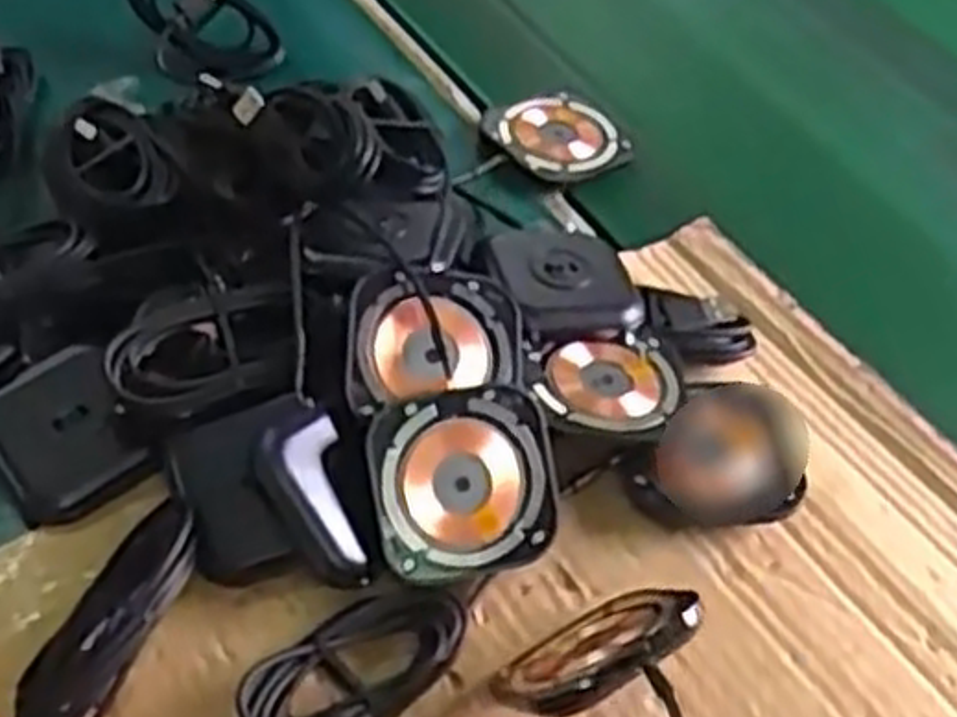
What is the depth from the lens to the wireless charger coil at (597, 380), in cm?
44.5
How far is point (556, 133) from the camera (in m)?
0.558
